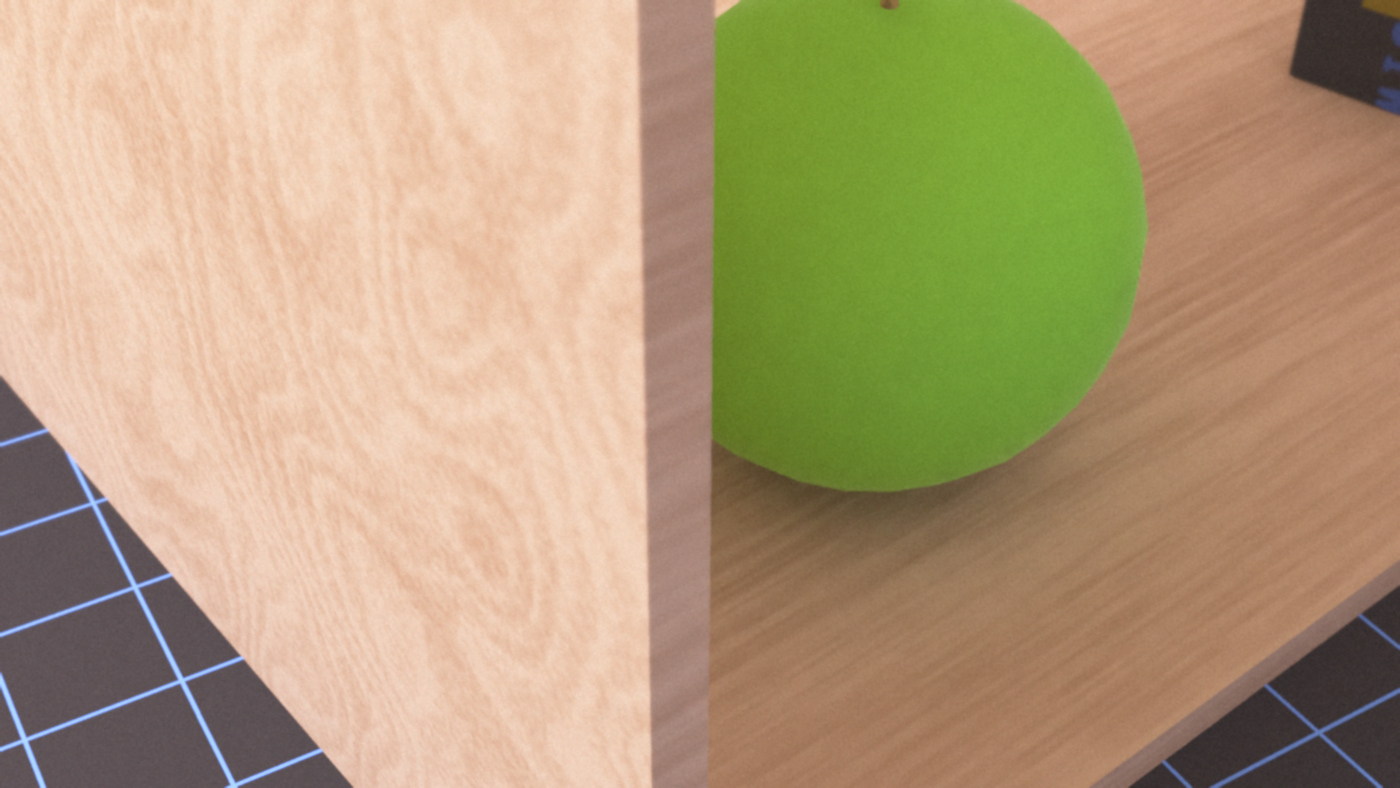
[INFO] point (486, 154) z-depth: 0.14 metres.
[INFO] estimated depth of point (761, 680): 0.25 metres.
[INFO] estimated depth of point (1015, 465): 0.28 metres.
[INFO] point (619, 514) depth: 0.15 metres.
[INFO] point (1339, 397) observed depth: 0.30 metres.
[INFO] nearest pick (point (1205, 599), point (686, 510)): Point (686, 510).
[INFO] distance between point (1339, 397) and point (1015, 465): 0.06 metres.
